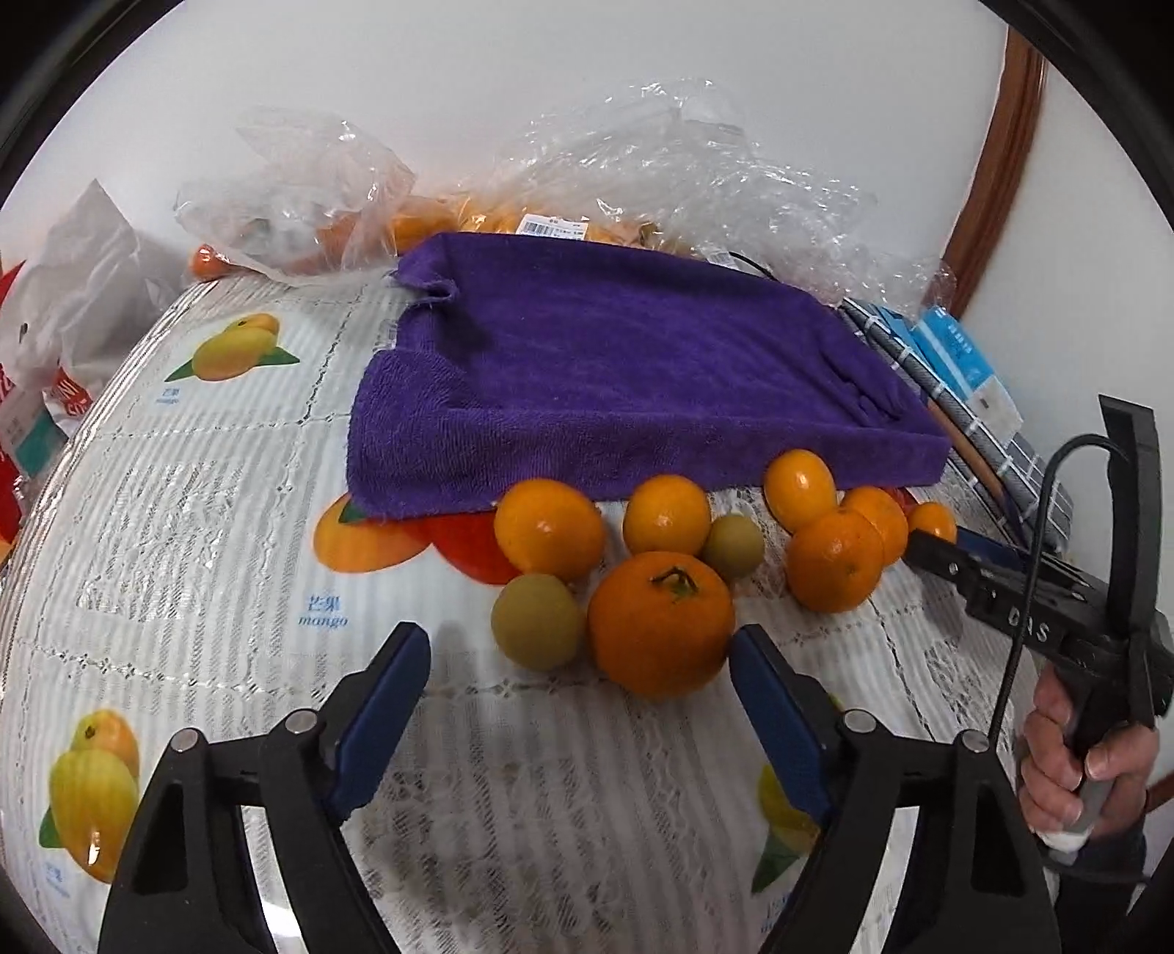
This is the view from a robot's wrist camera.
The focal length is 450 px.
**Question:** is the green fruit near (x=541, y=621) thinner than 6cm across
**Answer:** yes

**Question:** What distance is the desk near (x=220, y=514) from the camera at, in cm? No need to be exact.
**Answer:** 13cm

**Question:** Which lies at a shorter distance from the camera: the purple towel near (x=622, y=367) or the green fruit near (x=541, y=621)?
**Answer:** the green fruit

